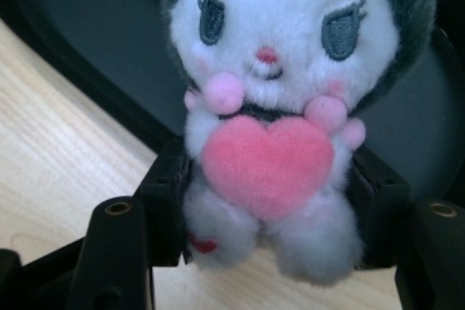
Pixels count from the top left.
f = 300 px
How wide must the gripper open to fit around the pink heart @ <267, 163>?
Roughly 25 millimeters.
